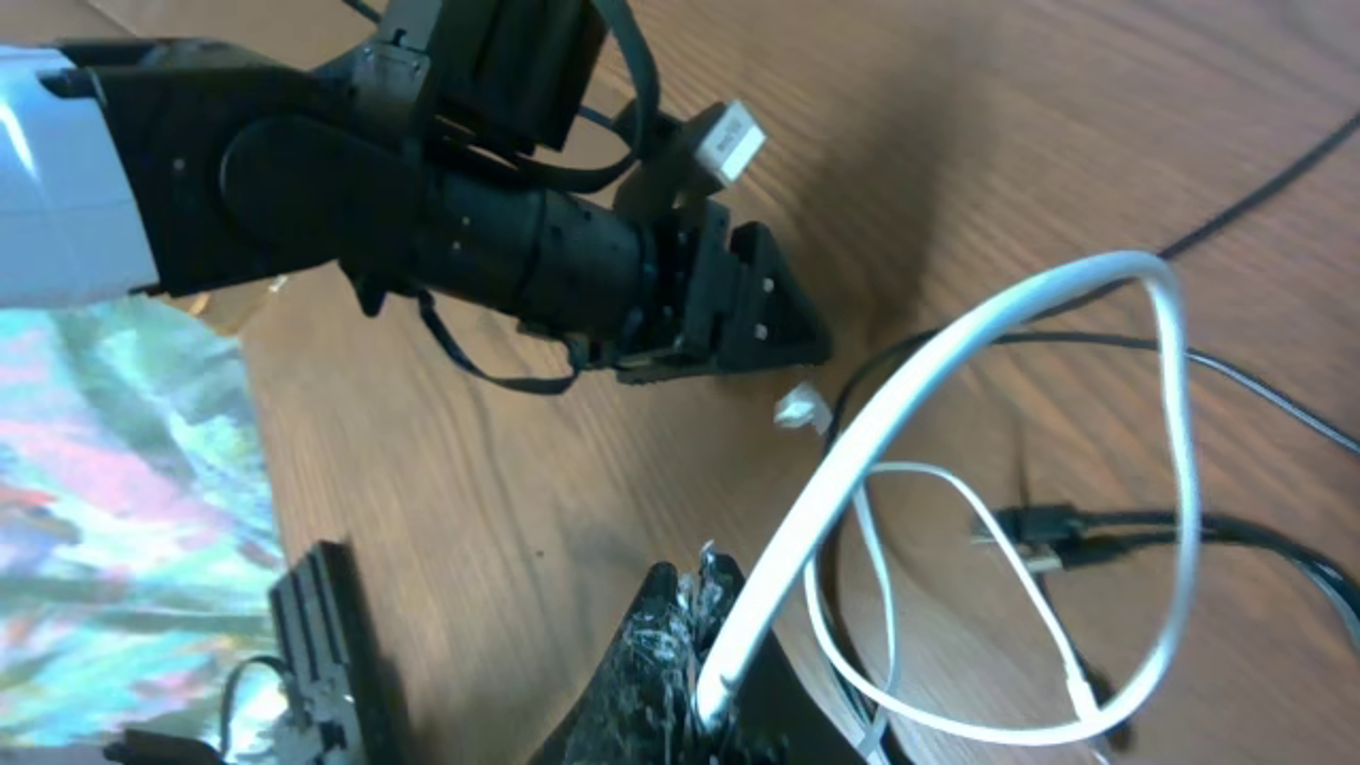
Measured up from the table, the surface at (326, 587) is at 2.0 cm.
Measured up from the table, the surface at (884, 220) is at 0.0 cm.
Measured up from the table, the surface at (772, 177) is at 0.0 cm.
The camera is 33.1 cm above the table.
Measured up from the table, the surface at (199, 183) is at 27.4 cm.
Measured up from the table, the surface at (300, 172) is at 25.7 cm.
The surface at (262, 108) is 27.1 cm above the table.
